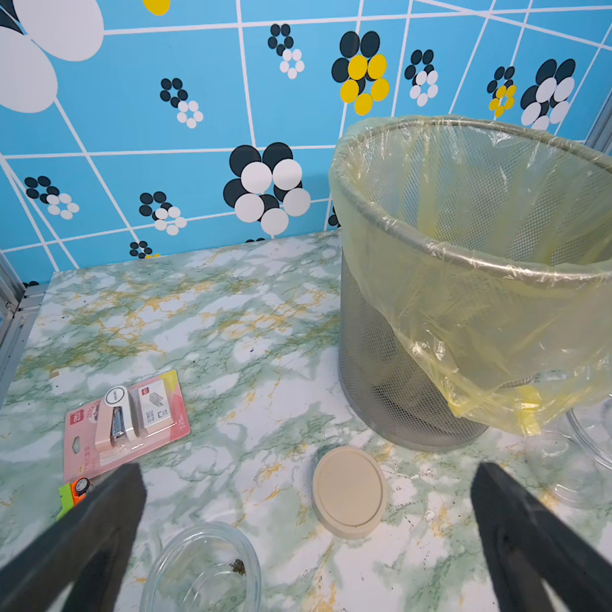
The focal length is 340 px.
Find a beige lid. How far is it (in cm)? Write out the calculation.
Position in the image: (348, 479)
Endpoints: (312, 492), (387, 492)
Span in the image = 387 - 312 = 75 px
Actual span ≈ 7.9 cm
Distance from the camera = focal length × actual span / span in the image = 340 × 7.9 / 75 = 35.8 cm
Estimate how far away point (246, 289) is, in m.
0.60
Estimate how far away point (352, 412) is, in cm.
44.1
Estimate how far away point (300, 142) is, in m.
0.60
